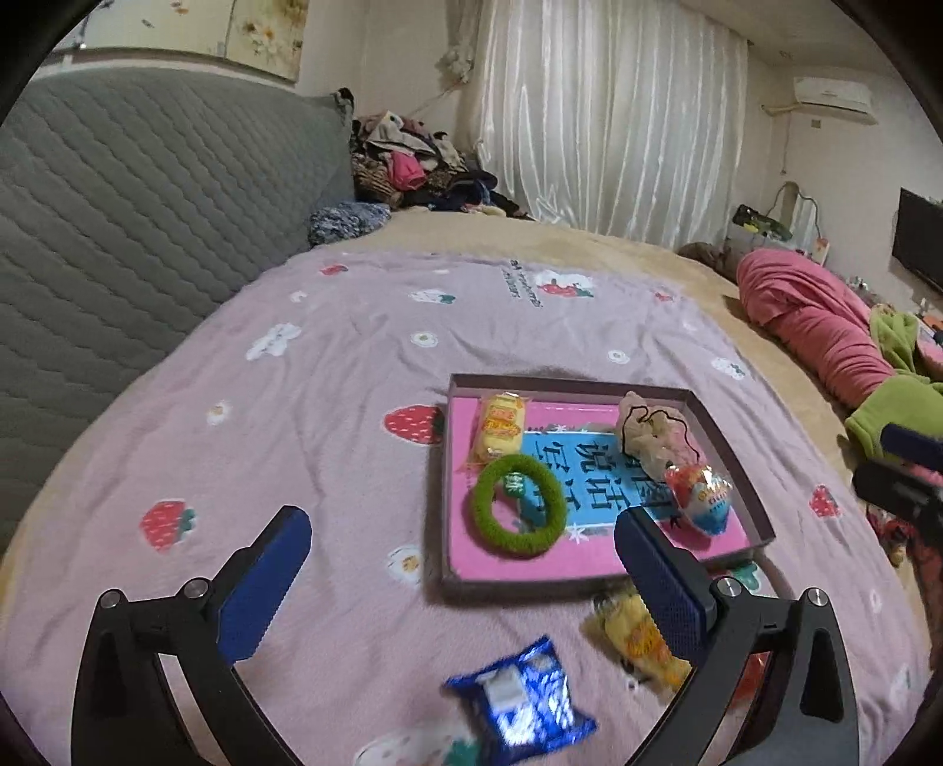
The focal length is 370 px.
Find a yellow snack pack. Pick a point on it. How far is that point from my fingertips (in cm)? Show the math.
Where the fingertips would meet: at (465, 498), depth ≈ 13.1 cm
Yellow snack pack: at (500, 428), depth ≈ 33.0 cm
Forward = object depth - fingertip depth = 33.0 - 13.1 = 19.9 cm
Right of the fingertips ≈ 3.1 cm
Down from the fingertips ≈ -1.3 cm
Straight-line distance = sqrt(forward^2 + right^2 + down^2) = sqrt(19.9^2 + 3.1^2 + (-1.3)^2) = 20.2 cm
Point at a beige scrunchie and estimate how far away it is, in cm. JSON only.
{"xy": [650, 436], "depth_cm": 31.3}
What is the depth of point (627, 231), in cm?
230.4
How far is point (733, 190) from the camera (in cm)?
202.5
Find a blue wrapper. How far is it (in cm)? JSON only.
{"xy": [521, 702], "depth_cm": 15.1}
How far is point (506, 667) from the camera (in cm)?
17.3
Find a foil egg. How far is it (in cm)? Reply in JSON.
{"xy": [701, 495], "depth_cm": 25.5}
